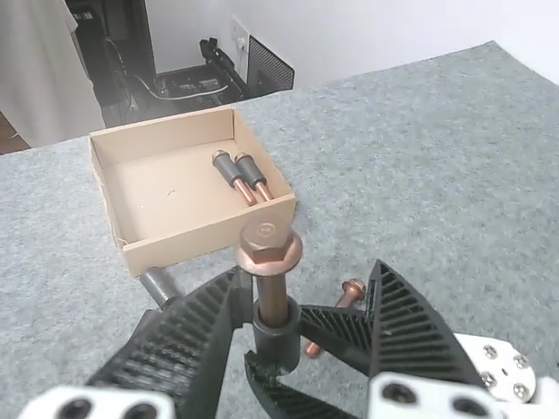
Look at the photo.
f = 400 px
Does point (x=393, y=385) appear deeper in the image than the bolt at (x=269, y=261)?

No.

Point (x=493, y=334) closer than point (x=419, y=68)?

Yes.

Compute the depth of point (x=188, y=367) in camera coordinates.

8.7 cm.

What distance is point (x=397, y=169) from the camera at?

43.8 cm.

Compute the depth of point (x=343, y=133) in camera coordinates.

48.3 cm.

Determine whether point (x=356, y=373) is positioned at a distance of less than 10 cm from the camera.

No.

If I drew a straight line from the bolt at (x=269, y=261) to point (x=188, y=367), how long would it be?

4.0 cm.

